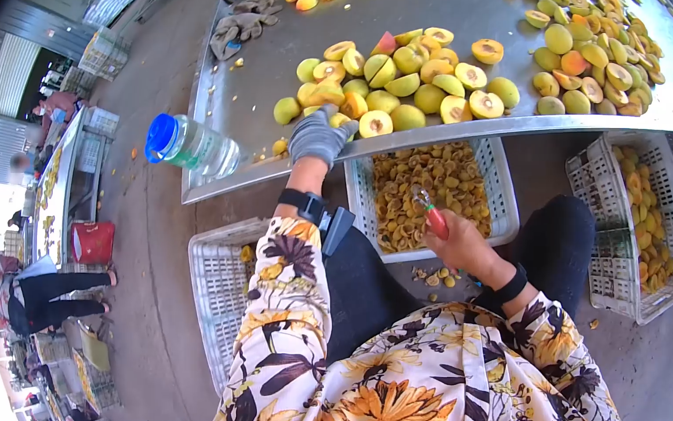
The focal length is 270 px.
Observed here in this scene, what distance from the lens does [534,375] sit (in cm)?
20.4

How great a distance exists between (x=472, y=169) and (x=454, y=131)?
0.36 m

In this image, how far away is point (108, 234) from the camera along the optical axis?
49.23 inches

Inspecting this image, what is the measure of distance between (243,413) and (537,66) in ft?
2.36

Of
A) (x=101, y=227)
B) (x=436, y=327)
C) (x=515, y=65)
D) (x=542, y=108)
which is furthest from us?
(x=101, y=227)

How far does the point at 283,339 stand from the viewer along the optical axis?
24.5 cm

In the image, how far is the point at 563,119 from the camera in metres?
0.32

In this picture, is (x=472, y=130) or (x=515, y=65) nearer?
(x=472, y=130)

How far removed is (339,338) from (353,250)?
15.6 cm

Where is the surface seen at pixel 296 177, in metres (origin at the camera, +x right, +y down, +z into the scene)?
(-0.051, -0.043, 0.346)

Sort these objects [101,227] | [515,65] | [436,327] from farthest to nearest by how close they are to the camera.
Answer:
[101,227]
[515,65]
[436,327]

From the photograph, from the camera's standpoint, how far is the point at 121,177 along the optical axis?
4.565 ft

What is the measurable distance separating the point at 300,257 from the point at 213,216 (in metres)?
0.92

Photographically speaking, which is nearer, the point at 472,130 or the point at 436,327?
the point at 436,327

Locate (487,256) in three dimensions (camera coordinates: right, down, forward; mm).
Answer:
(192, 55, 302)

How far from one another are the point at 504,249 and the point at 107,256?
2044 millimetres

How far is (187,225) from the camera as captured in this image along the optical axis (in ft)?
3.70

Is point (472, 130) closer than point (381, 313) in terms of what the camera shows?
Yes

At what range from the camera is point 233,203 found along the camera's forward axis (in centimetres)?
104.3

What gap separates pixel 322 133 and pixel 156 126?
0.29 meters

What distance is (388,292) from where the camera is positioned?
0.46 metres

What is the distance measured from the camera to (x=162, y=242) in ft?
3.81

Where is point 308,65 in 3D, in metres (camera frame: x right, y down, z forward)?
(-0.060, -0.306, 0.511)
